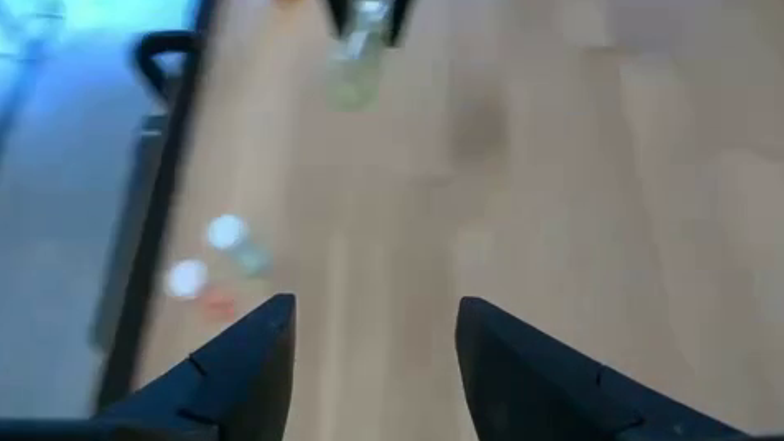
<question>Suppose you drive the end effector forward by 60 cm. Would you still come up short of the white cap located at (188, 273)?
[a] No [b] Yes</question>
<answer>a</answer>
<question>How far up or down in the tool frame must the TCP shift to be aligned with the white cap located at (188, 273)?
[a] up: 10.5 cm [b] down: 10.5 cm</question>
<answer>b</answer>
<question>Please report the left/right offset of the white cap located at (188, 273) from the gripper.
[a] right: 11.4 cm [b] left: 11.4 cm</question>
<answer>b</answer>
